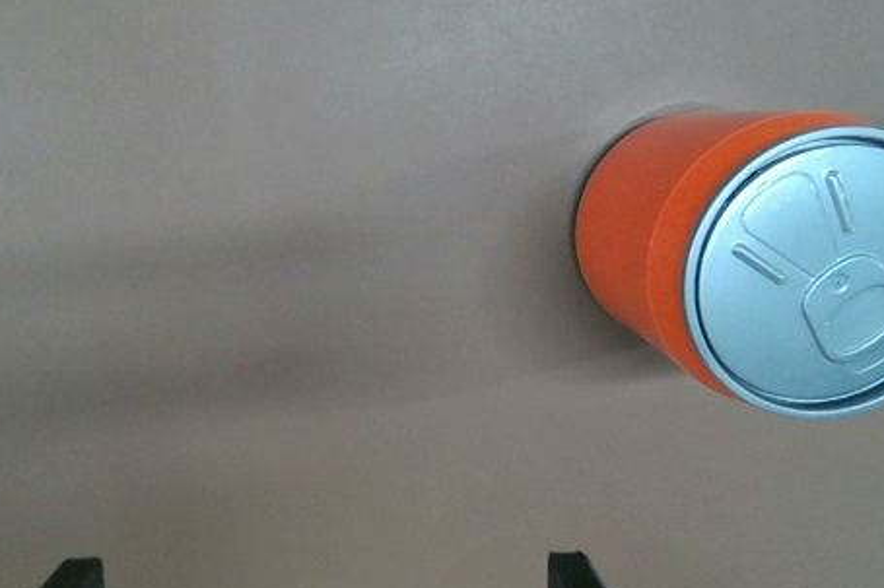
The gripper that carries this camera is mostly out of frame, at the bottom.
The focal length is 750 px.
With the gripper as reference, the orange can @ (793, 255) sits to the right.
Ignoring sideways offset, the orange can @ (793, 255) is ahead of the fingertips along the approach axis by 0.242 meters.
